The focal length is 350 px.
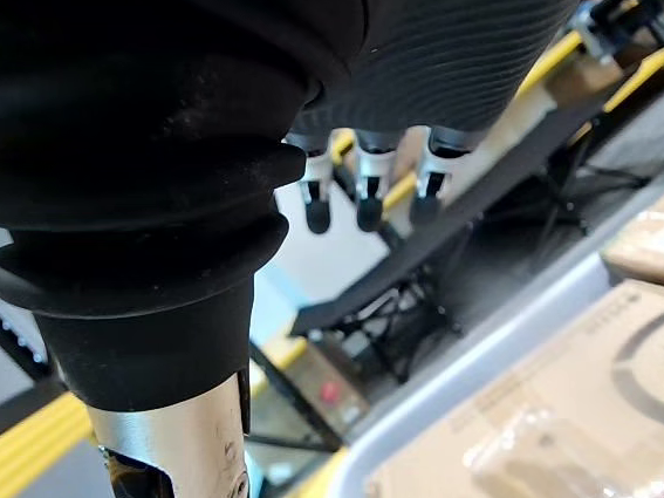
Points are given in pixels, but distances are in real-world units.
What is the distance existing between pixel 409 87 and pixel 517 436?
0.211 metres

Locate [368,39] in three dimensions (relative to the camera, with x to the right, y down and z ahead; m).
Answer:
(0.007, -0.039, 0.067)

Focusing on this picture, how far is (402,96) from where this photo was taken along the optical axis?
0.091 meters

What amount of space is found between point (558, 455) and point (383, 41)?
0.690 ft

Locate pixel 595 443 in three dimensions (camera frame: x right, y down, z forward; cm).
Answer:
(12.8, 9.5, 17.1)

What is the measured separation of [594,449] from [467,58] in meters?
0.191

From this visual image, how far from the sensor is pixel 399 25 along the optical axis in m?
0.068

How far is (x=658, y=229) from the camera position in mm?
248

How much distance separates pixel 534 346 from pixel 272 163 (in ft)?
0.955

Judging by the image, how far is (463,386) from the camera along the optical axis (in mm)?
288

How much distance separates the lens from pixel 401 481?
242 mm

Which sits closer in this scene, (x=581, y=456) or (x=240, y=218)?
(x=240, y=218)

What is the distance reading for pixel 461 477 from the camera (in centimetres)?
21.1

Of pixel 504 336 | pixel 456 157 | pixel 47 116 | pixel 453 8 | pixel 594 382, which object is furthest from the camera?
pixel 504 336

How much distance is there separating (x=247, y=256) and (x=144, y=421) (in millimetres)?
39

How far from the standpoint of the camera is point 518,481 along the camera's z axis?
0.183 metres

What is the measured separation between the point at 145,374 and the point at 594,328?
10.48 inches

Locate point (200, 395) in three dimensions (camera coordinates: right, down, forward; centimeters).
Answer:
(-2.6, 2.9, 6.9)

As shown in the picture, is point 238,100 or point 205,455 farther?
point 205,455

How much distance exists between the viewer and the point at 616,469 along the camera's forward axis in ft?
0.505

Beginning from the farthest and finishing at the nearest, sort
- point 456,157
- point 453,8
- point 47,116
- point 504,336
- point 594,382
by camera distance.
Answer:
point 504,336, point 594,382, point 456,157, point 453,8, point 47,116

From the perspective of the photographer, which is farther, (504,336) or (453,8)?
(504,336)

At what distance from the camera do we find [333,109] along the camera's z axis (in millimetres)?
98
